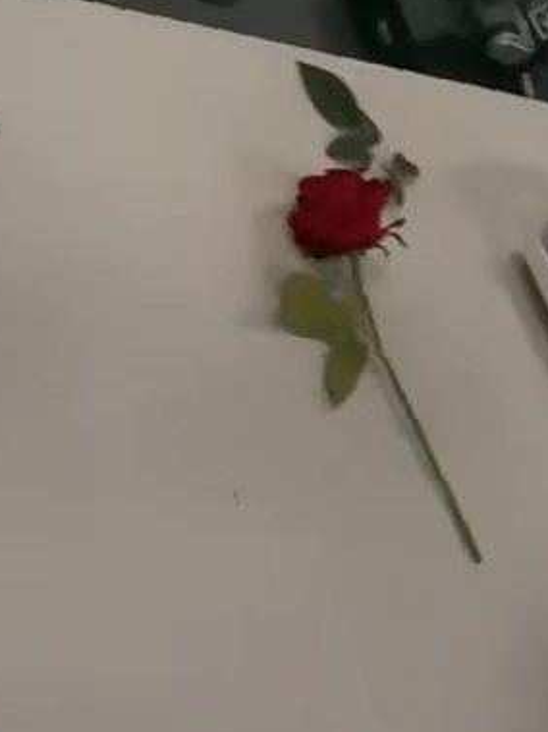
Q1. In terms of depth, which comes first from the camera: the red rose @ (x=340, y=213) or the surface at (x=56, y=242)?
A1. The surface at (x=56, y=242).

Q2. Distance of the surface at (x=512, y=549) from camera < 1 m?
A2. Yes.

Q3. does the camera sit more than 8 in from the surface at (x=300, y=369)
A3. Yes.

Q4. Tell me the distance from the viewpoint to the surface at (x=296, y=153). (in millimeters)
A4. About 607 mm.

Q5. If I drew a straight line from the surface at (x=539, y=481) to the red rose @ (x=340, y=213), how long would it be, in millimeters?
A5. About 306 mm.

